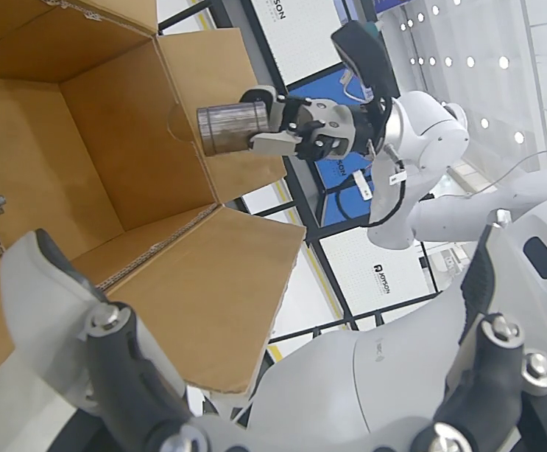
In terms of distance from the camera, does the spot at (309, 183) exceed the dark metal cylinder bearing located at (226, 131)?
yes

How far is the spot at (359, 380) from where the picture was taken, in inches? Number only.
17.4

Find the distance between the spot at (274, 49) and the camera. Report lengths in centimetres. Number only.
300.0

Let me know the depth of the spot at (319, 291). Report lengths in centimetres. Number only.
362.5

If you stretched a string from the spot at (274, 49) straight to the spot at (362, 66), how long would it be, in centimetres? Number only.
301.3

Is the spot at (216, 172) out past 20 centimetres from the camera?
yes

